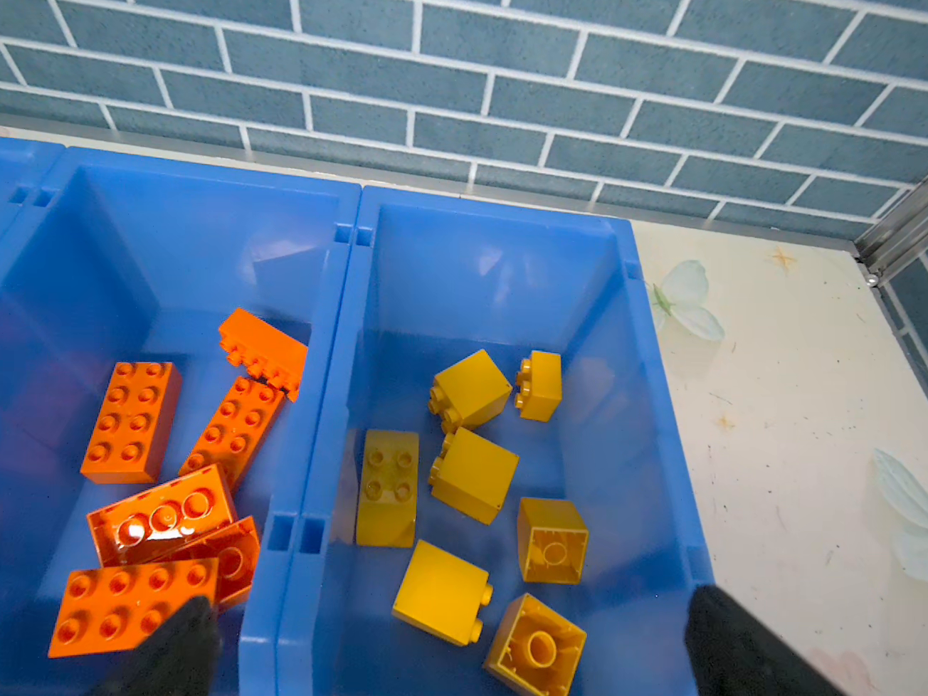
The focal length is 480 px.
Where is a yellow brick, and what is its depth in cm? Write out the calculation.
Position in the image: (443, 594)
Opposite edges: (404, 576), (477, 610)
Size in pixels = √((477 − 404)² + (610 − 576)²) = 81 px
True size ≈ 3.9 cm
Depth = focal length × true size ÷ size in pixels = 480 × 3.9 ÷ 81 = 23.1 cm
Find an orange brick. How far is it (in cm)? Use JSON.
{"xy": [129, 440], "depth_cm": 26.4}
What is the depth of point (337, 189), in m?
0.263
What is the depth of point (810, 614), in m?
0.287
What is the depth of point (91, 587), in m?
0.213
